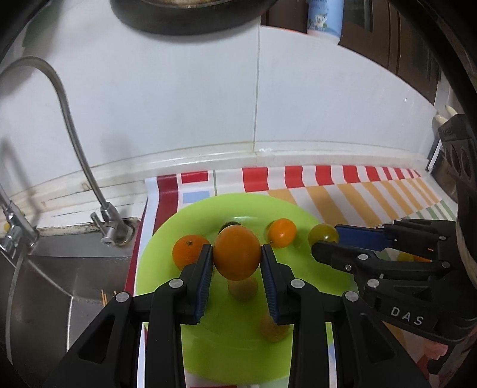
Does the width of the orange fruit at x=235, y=252 exceed 1.4 centimetres? -> Yes
On screen, is the green plate at x=226, y=348 positioned down or up compared with the tomato at x=282, y=231? -> Down
which way does the green plate at x=226, y=348 move in the image to get to the orange fruit at x=235, y=252, up or down? -> Up
